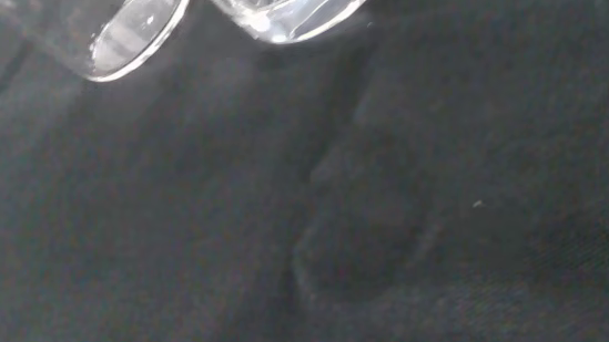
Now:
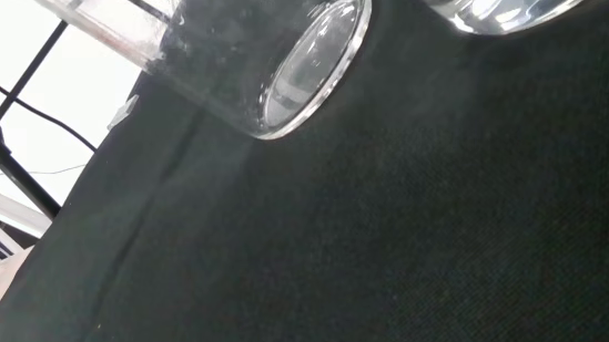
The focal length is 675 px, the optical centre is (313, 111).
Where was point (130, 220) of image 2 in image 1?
out of view
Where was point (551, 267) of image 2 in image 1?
[273, 191]
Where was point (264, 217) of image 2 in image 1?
[93, 143]
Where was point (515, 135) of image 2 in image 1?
[269, 112]
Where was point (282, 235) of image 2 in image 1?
[108, 157]
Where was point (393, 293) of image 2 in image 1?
[185, 201]
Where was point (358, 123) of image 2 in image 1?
[173, 83]
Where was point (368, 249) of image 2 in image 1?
[172, 173]
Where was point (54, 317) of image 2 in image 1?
out of view
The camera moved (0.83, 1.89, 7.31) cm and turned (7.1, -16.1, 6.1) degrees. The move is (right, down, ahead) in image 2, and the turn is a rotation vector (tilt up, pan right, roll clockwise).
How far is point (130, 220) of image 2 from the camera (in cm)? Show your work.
Same point in image 1: out of view, so can't triangulate
Depth by eye ≈ 30.5 cm
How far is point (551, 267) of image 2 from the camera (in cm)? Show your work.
Same point in image 1: (273, 191)
Lens distortion: small
Corrected for the turn = (273, 191) rotated by (-7.1, 16.1, -6.1) degrees = (480, 275)
Shift in x = 480 - 551 = -71 px
Pixels from centre = 480 - 313 = 167 px
Depth = (focal length · move right - pixels from centre · move ahead) / shift = (675 · 0.83 - 167 · 7.31) / (-71) = (560.25 - 1220.77) / (-71) = -660.52 / (-71) = 9.3 cm
